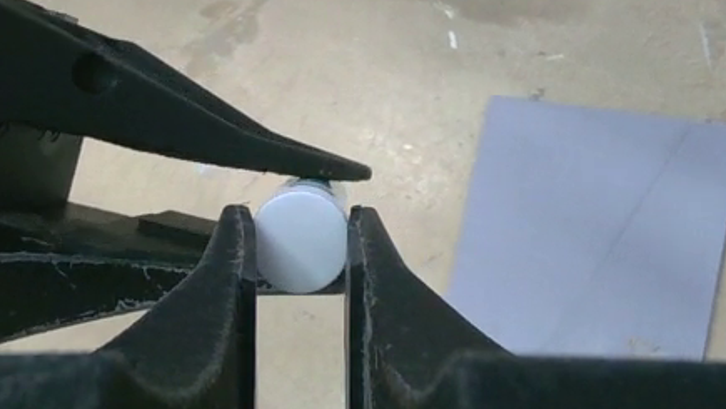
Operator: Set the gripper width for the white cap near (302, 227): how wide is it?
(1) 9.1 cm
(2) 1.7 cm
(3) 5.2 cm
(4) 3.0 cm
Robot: (2) 1.7 cm
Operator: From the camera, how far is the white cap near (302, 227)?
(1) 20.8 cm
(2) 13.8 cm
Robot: (2) 13.8 cm
